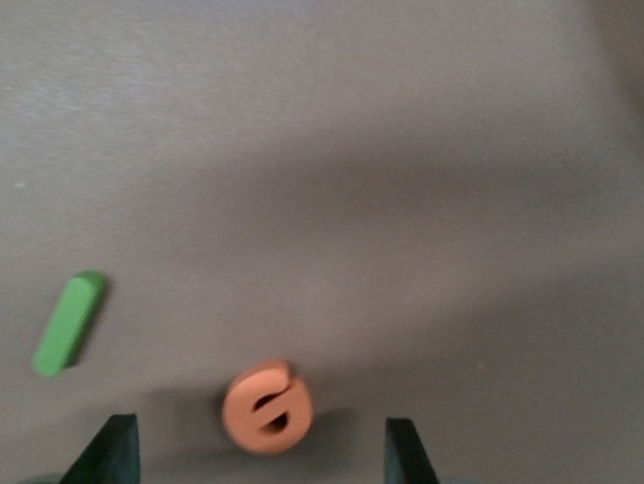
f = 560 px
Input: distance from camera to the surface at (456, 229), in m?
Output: 0.163 m
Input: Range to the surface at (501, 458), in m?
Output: 0.177 m
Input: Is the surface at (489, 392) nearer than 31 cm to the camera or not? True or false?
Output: true
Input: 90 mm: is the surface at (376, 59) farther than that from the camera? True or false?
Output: true
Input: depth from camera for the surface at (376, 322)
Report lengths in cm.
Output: 16.7 cm
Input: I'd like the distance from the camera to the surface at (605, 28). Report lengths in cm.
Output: 15.3 cm
